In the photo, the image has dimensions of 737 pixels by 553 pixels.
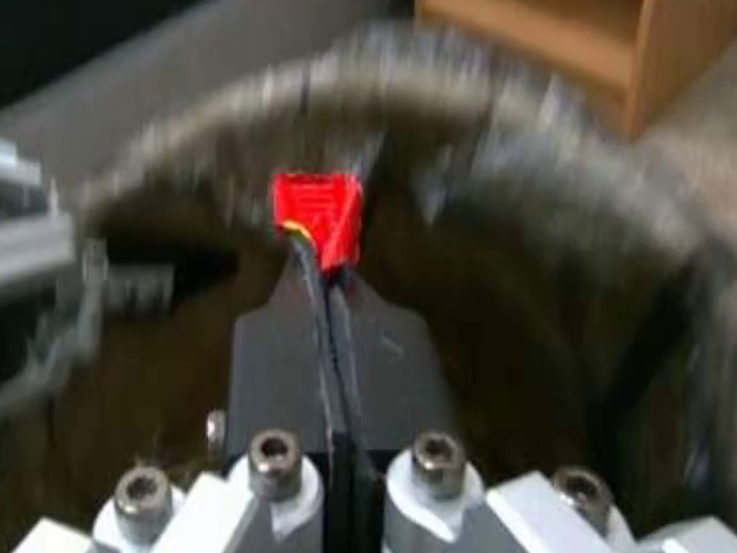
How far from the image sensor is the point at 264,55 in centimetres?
101.4

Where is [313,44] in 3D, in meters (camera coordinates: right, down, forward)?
(-0.095, -0.287, 1.087)

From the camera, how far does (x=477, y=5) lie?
1113mm

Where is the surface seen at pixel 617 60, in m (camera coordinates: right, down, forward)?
(0.339, -0.223, 0.968)

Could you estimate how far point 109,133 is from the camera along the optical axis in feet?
2.787

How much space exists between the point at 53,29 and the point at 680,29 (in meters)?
0.820

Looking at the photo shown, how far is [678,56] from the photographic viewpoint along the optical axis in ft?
3.167

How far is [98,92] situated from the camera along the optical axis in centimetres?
81.9

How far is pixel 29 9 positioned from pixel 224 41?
29.1cm

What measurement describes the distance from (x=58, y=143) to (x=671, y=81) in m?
0.841

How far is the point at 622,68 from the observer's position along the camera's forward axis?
95.1 cm

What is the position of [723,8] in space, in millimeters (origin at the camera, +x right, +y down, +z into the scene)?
(499, -285, 1018)

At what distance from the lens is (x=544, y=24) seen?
1.051 metres

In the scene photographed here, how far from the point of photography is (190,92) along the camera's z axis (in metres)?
0.926

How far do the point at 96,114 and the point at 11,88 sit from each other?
11.3 cm

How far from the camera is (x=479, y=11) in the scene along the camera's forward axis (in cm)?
109.9
